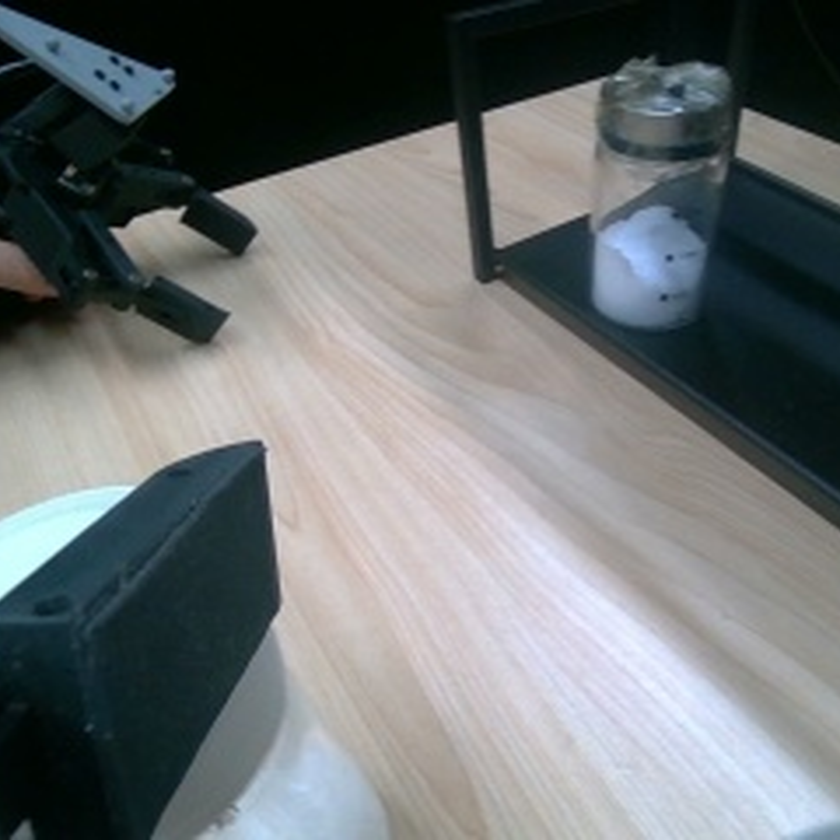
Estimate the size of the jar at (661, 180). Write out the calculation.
Actual size ≈ 13.0 cm
Opposite edges: (651, 328), (669, 66)
Apparent size = √((669 − 651)² + (328 − 66)²) = 263 px
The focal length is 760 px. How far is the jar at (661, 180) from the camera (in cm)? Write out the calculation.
Distance from the camera = focal length × actual size ÷ apparent size = 760 × 13.0 ÷ 263 = 37.6 cm
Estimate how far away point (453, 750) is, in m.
0.26
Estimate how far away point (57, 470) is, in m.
0.36
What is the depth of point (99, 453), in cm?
37.4
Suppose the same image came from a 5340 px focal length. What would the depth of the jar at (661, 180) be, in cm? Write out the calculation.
Distance from the camera = focal length × actual size ÷ apparent size = 5340 × 13.0 ÷ 263 = 264.0 cm
